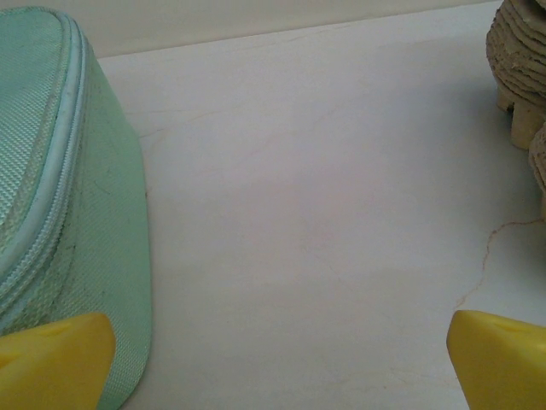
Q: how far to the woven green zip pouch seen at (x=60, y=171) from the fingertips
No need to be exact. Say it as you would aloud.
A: nine centimetres
